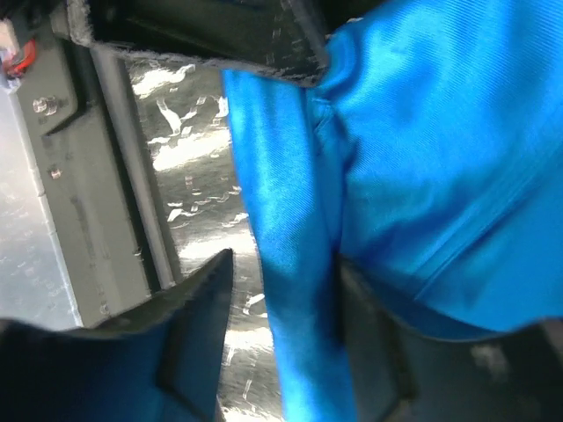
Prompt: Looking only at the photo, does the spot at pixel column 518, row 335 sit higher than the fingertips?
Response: No.

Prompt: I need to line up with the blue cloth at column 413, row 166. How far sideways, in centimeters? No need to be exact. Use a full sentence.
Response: I need to move sideways to line up with the blue cloth, and the move is 5 centimetres to the right.

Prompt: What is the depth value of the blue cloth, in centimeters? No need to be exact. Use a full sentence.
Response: Along the camera's viewing axis, the blue cloth is 12 centimetres out.

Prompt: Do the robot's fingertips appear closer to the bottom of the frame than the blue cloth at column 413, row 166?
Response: Yes.

